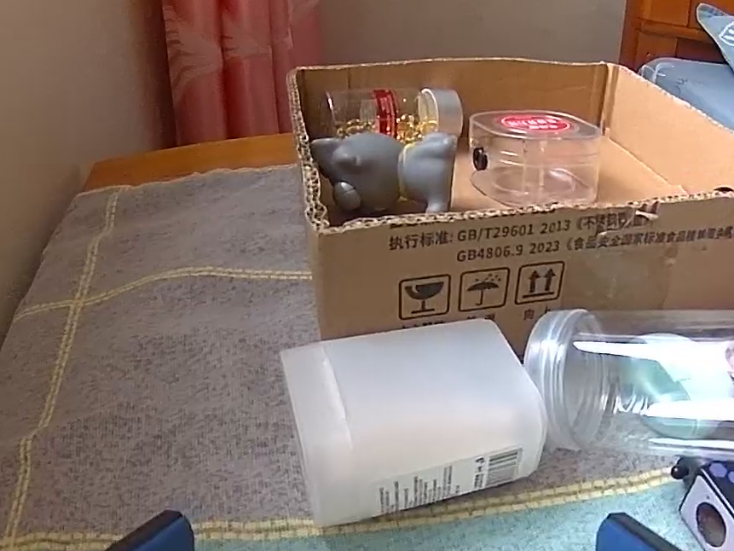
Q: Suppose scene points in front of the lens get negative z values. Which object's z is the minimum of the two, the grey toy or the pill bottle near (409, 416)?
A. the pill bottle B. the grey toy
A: B.
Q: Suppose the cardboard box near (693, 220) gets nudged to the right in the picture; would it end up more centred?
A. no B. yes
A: A.
